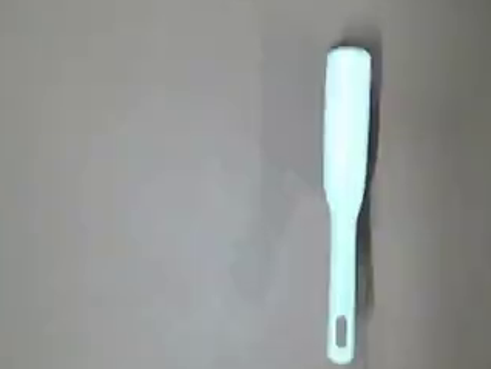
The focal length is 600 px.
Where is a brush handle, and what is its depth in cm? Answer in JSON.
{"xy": [342, 315], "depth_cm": 53.6}
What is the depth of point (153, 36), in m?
0.576
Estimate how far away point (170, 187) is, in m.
0.602
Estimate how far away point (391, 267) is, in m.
0.598
